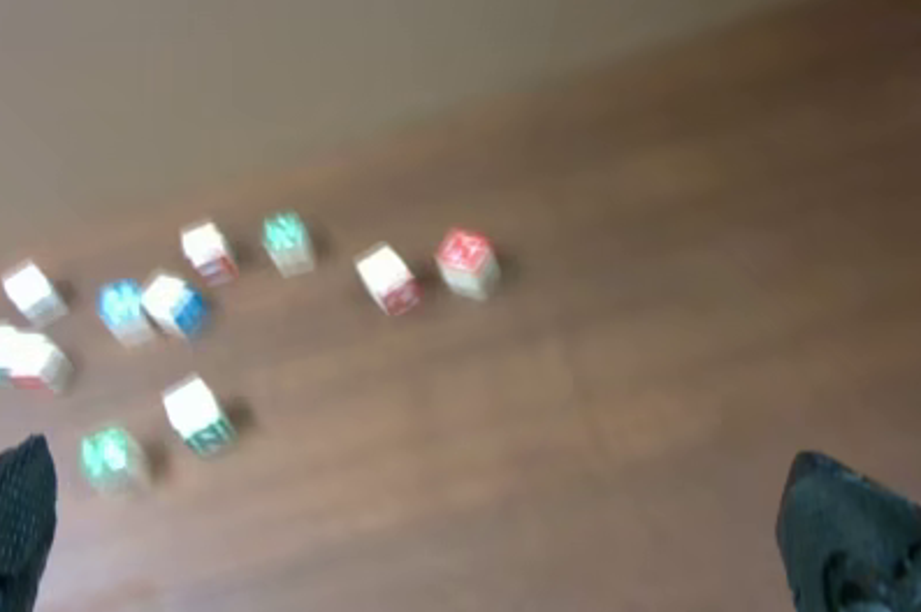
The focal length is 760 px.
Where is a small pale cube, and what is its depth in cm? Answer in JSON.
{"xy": [31, 290], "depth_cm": 64.4}
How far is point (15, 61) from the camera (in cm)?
61.1
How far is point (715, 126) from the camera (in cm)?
62.4
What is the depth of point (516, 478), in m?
0.452
